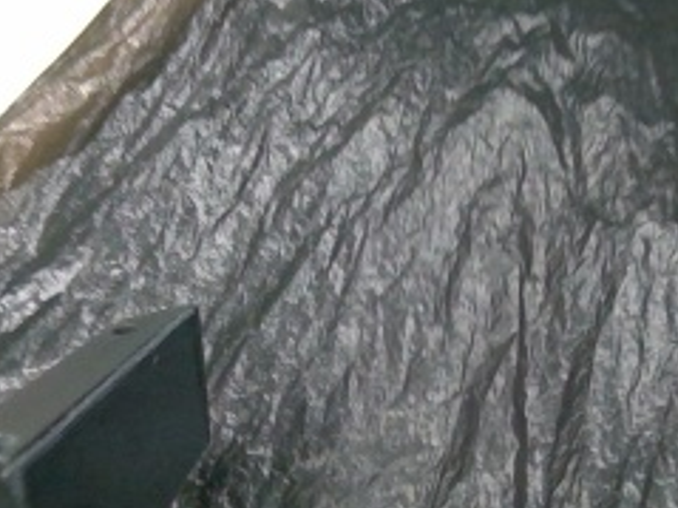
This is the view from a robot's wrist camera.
Under 20 cm from the camera, the bag near (520, 268)? Yes or no? -> Yes.
Depth-wise, the spot at pixel (38, 72) or the spot at pixel (438, 461): which comes first? -> The spot at pixel (438, 461).
camera to the spot at pixel (452, 398) distance pls
Round it. -> 11 cm.
In this picture, how far from the camera is the spot at pixel (259, 194)? Round it. -> 14 cm.
